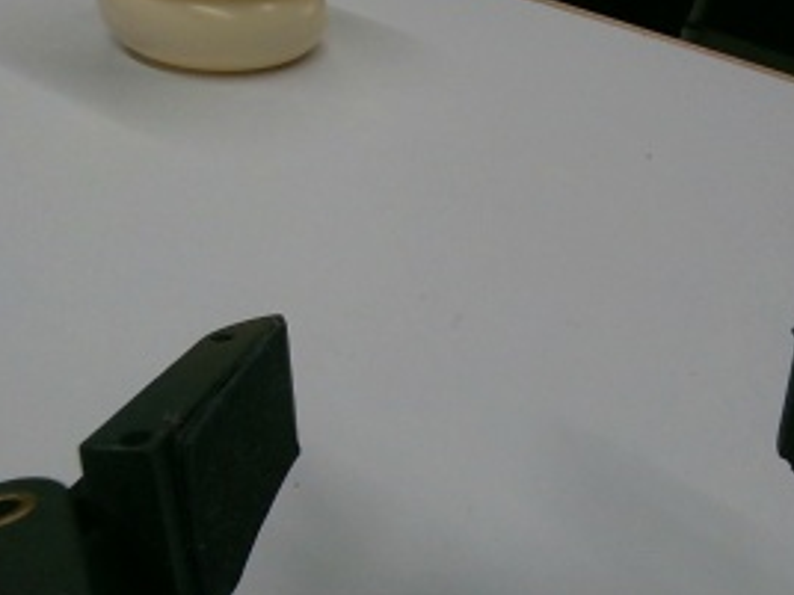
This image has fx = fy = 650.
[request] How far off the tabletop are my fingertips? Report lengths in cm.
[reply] 5.1 centimetres
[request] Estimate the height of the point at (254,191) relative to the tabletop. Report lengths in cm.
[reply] 0.0 centimetres
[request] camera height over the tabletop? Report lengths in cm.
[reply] 13.0 centimetres
